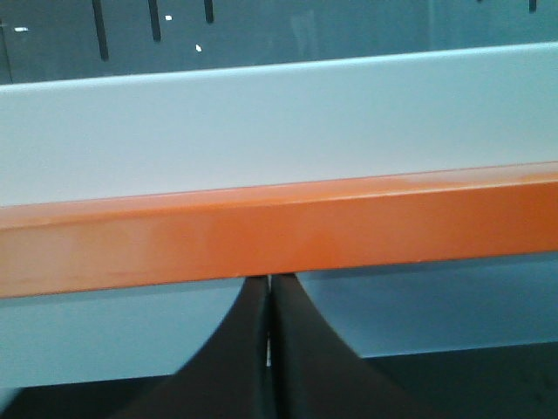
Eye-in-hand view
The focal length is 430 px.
Aim at the orange bar near (279, 229) image vertical direction: up
